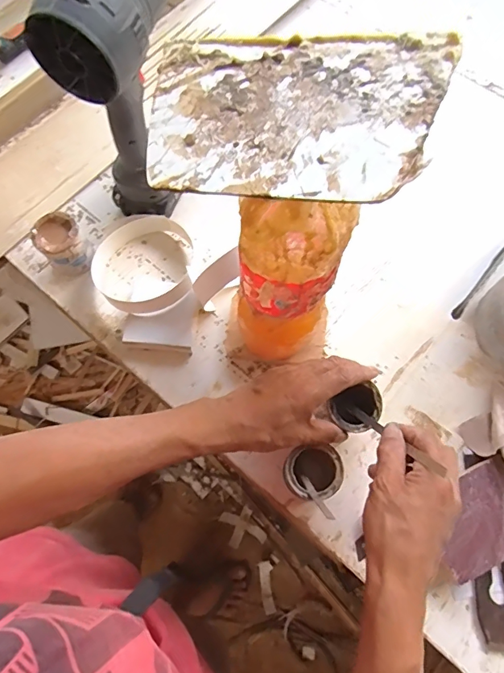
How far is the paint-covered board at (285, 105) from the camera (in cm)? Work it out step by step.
Edge pixels: (148, 124), (436, 116)
Actual size ≈ 13.3 cm
Size in the image = sqrt((436 - 148)^2 + (124 - 116)^2) = 288 px
Focal length ≈ 440 px
Distance from the camera = focal length * actual size / size in the image = 440 * 13.3 / 288 = 20.3 cm
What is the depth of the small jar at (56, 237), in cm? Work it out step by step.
Edge pixels: (59, 211), (59, 266)
Actual size ≈ 6.5 cm
Size in the image = 266 - 211 = 55 px
Distance from the camera = focal length * actual size / size in the image = 440 * 6.5 / 55 = 52.0 cm
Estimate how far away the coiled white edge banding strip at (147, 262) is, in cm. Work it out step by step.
Edge pixels: (91, 263), (189, 263)
Actual size ≈ 11.8 cm
Size in the image = 189 - 91 = 98 px
Distance from the camera = focal length * actual size / size in the image = 440 * 11.8 / 98 = 53.0 cm
